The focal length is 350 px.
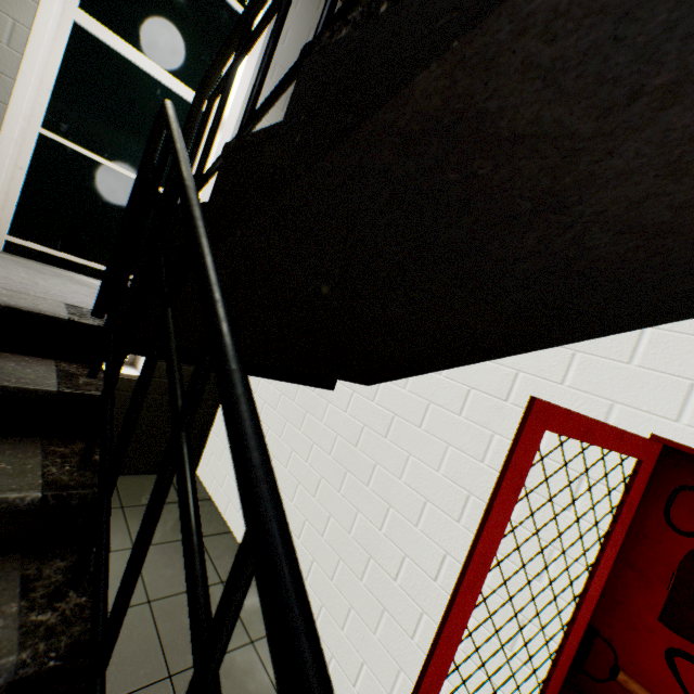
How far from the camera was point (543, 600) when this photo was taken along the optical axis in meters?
1.47

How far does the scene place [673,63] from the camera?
47cm

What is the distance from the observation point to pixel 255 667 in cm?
206

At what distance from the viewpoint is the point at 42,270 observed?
2.23 metres

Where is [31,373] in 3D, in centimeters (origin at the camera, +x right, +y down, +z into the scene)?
(-105, 9, 115)

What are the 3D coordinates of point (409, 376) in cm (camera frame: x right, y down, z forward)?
(39, 19, 216)

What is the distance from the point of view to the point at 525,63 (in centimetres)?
46

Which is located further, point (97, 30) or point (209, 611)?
point (97, 30)

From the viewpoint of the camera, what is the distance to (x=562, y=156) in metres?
0.61

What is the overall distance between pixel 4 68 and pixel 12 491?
2856mm

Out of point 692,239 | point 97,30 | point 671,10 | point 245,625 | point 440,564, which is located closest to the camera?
point 671,10

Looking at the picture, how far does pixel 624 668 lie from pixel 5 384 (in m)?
2.28

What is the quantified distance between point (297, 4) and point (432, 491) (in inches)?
168

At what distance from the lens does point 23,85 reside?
2.27m

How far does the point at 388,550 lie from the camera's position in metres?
2.02

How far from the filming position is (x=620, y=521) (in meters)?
1.08

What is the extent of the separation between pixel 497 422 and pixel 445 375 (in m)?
0.39

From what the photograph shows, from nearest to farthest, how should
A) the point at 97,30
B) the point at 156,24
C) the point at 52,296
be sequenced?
the point at 52,296, the point at 97,30, the point at 156,24

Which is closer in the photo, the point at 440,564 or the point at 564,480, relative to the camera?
the point at 564,480

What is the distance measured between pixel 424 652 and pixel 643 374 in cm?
168

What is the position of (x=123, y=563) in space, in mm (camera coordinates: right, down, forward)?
(-1565, 1512, 2426)

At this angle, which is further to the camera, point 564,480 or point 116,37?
point 116,37

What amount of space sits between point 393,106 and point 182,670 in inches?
108
